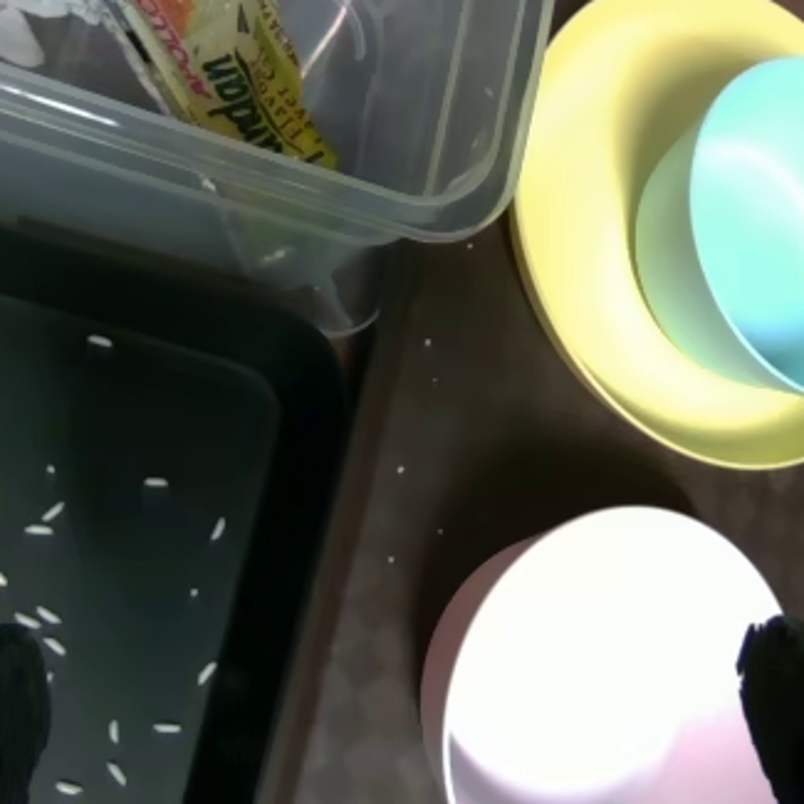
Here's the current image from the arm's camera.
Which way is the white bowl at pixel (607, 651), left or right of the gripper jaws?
Right, judging by the image.
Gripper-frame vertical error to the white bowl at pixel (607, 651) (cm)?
It's 12.7cm down in the gripper's frame.
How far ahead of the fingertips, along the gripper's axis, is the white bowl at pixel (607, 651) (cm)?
Close to 13.0cm.
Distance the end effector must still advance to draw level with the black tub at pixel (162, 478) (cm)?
12.5cm more.
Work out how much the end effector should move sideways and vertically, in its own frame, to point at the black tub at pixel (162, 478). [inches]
Move the gripper 2.6in left and 2.2in down.
